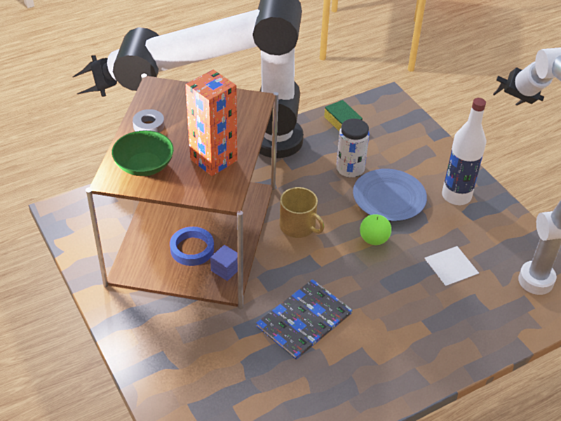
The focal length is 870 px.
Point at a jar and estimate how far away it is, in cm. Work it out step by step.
Pixel: (353, 147)
Edge pixels: (349, 177), (356, 118)
Apparent span = sqrt((356 - 349)**2 + (177 - 118)**2) = 59 px
True span ~ 15.5 cm
Distance from the camera = focal length * true span / apparent span = 870 * 15.5 / 59 = 228.6 cm
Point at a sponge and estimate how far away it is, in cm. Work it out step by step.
Pixel: (339, 114)
Edge pixels: (332, 124), (350, 106)
Apparent span = sqrt((350 - 332)**2 + (124 - 106)**2) = 25 px
True span ~ 7.0 cm
Distance from the camera = focal length * true span / apparent span = 870 * 7.0 / 25 = 243.6 cm
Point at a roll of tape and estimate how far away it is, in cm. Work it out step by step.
Pixel: (149, 117)
Edge pixels: (132, 121), (163, 121)
Apparent span = 163 - 132 = 31 px
True span ~ 6.7 cm
Distance from the camera = focal length * true span / apparent span = 870 * 6.7 / 31 = 188.0 cm
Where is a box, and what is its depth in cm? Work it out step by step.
Pixel: (212, 121)
Edge pixels: (210, 71), (216, 172)
Apparent span = sqrt((216 - 210)**2 + (172 - 71)**2) = 101 px
True span ~ 21.4 cm
Distance from the camera = focal length * true span / apparent span = 870 * 21.4 / 101 = 184.3 cm
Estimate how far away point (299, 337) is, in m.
1.88
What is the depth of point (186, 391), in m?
1.79
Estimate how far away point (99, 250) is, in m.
1.89
